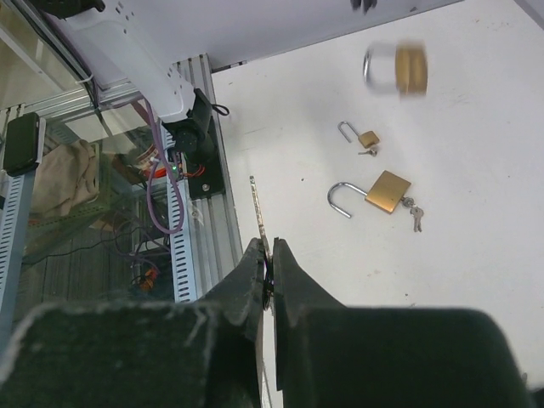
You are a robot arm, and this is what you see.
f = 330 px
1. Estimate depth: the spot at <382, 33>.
29.5 in.
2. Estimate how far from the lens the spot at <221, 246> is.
23.0 in.
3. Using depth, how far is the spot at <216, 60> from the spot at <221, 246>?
20.7 in.
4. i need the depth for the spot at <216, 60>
33.5 in.
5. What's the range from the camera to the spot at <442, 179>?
22.4 in.
